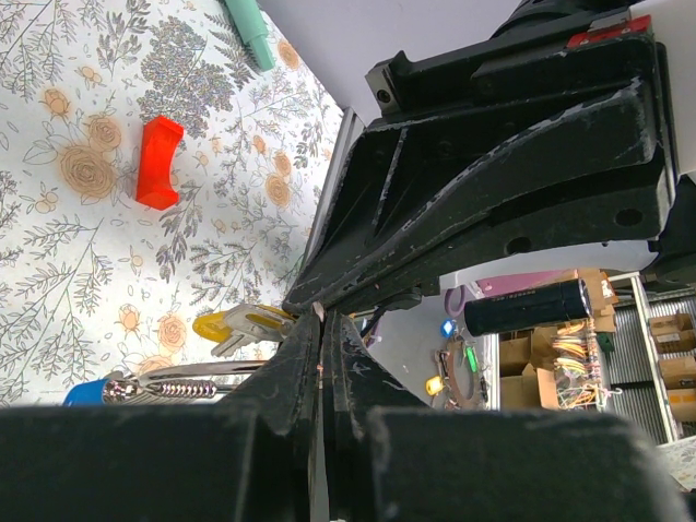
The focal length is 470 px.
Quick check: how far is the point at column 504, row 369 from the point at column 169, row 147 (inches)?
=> 124.6
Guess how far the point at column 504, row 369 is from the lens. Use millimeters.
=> 3206
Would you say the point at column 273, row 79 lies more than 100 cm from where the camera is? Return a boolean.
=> false
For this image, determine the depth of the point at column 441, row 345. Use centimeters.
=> 78.4
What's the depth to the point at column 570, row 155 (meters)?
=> 0.135
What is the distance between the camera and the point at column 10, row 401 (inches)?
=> 10.9
